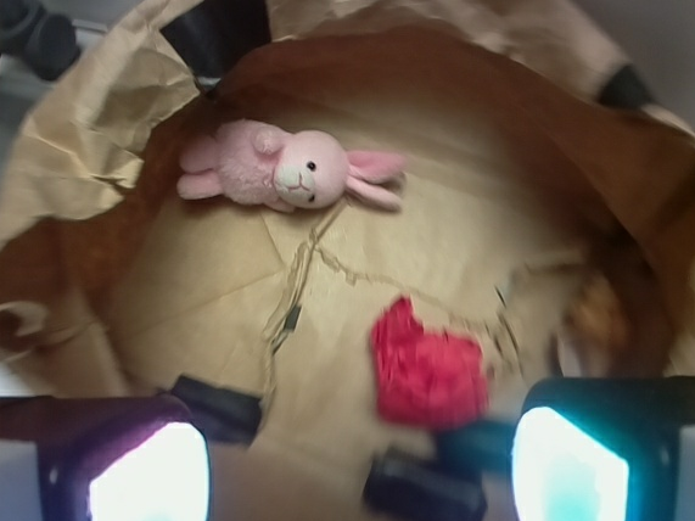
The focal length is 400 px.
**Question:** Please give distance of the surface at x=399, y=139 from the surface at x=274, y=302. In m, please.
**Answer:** 0.111 metres

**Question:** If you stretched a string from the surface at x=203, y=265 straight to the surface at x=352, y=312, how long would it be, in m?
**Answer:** 0.081 metres

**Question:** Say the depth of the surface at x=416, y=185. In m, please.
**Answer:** 0.222 metres

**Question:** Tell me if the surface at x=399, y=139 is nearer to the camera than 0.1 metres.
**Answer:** no

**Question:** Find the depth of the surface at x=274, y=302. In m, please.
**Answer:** 0.204 metres

